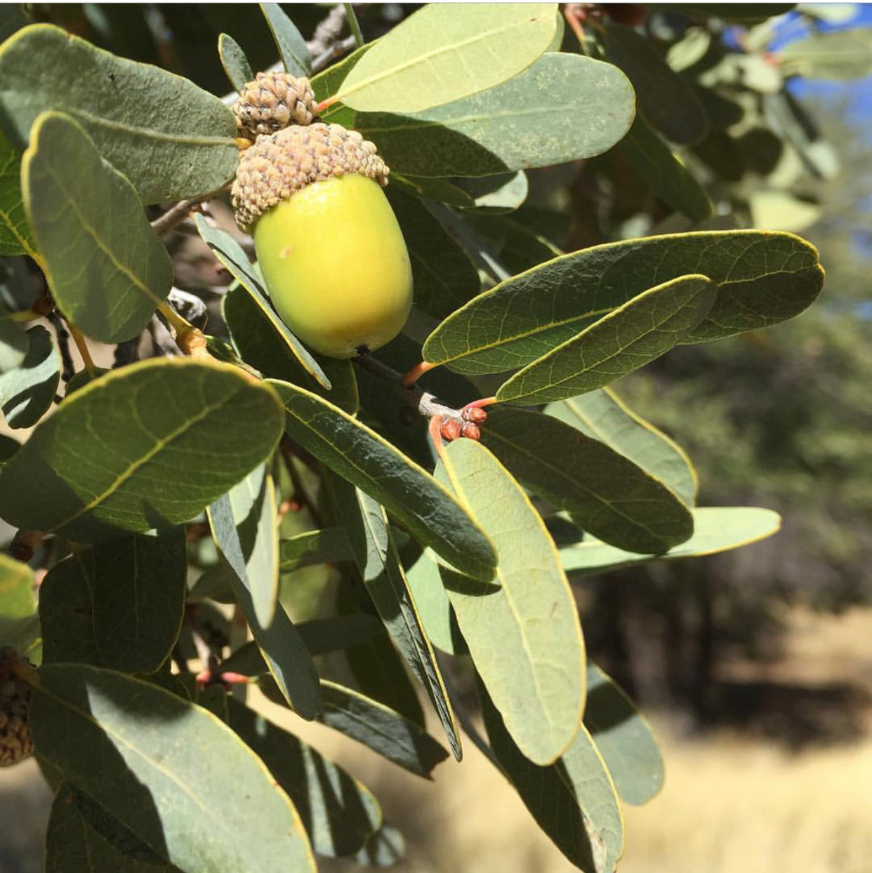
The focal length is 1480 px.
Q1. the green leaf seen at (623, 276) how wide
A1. The width of the green leaf seen at (623, 276) is 1.0 centimeters.

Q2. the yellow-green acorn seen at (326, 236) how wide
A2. The width of the yellow-green acorn seen at (326, 236) is 1.3 centimeters.

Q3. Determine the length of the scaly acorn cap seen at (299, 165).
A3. From one end to the other, the scaly acorn cap seen at (299, 165) is roughly 1.3 centimeters.

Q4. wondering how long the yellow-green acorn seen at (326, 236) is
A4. A ruler laid along the yellow-green acorn seen at (326, 236) would read about 2.1 centimeters.

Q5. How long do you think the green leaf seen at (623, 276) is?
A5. The true length of the green leaf seen at (623, 276), not its pixel size, is 3.5 centimeters.

